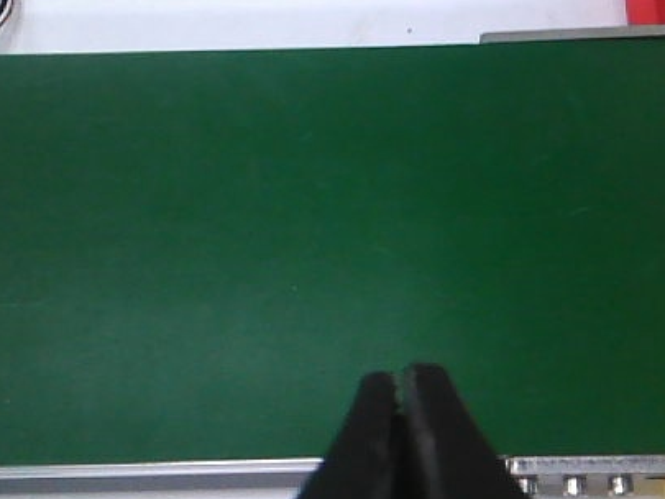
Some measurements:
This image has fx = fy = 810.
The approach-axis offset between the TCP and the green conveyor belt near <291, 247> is 15.4 cm.
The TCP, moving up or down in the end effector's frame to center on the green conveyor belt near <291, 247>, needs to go 3.6 cm down.
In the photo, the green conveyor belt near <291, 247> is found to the left of the gripper.
